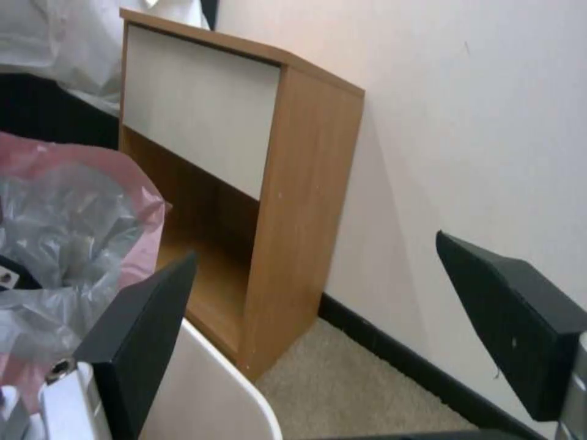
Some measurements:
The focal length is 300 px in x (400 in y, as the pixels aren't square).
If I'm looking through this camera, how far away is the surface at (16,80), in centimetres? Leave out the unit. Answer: 51.4
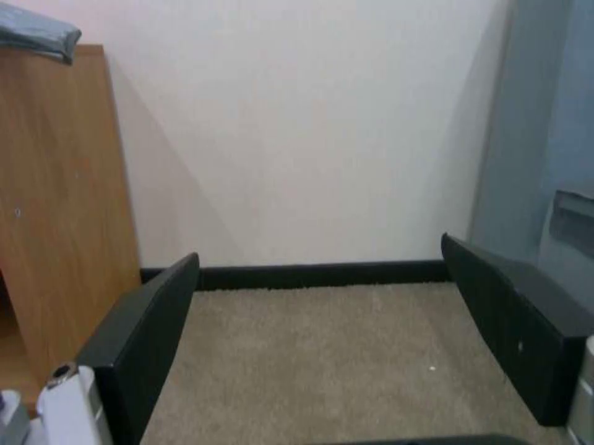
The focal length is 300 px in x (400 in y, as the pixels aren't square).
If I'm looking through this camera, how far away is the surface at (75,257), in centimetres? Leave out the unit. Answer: 50.5
